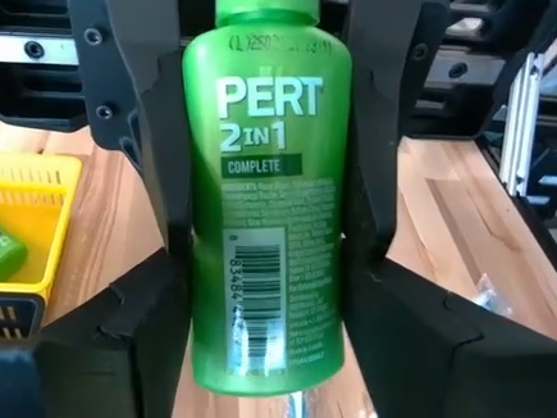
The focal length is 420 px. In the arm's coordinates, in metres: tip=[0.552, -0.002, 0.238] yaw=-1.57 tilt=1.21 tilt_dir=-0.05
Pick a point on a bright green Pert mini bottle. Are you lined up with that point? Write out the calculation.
Bright green Pert mini bottle: pixel (265, 200)
Where the gripper would land, going straight down: (265, 263)
Gap right in the image: about -0.007 m
Gap up in the image: about -0.011 m (measured parallel to the ground, though from here the point appears above the landing spot)
Image right, in the arm's axes = (cos(yaw), sin(yaw)) = (cos(-1.57), sin(-1.57)) = (0.001, -1.000)
Image up, in the arm's axes = (-sin(yaw), cos(yaw)) = (1.000, 0.001)
Move = gap right * image right + gap up * image up = -0.007 * (0.001, -1.000) + (-0.011) * (1.000, 0.001) = (-0.011, 0.007) m
Goal = tip + move = (0.552, -0.002) + (-0.011, 0.007) = (0.541, 0.005) m
Length of the move = sqrt((-0.011)^2 + 0.007^2) = 0.013 m
Lined up (within 0.02 m)? 0.013 < 0.02, so yes
